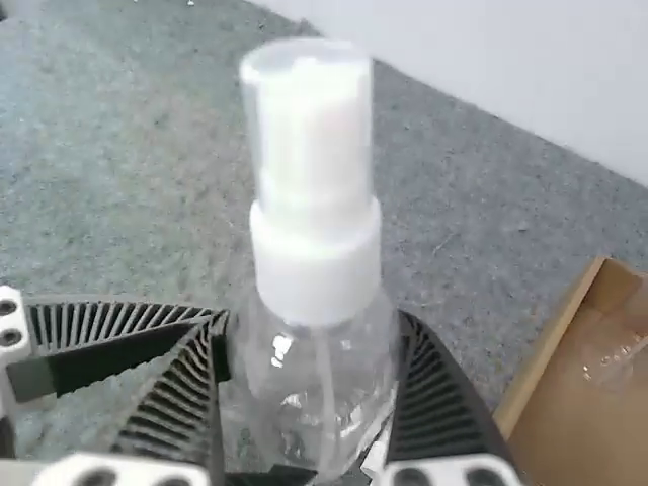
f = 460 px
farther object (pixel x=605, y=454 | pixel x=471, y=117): pixel x=471, y=117
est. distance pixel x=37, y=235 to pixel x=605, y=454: 49.3 centimeters
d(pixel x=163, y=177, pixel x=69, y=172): 9.2 centimeters
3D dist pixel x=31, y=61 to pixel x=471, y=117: 53.4 centimeters
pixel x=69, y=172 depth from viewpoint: 44.9 centimeters
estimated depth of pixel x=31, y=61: 55.5 centimeters
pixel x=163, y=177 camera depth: 45.0 centimeters
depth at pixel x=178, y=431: 8.6 centimeters
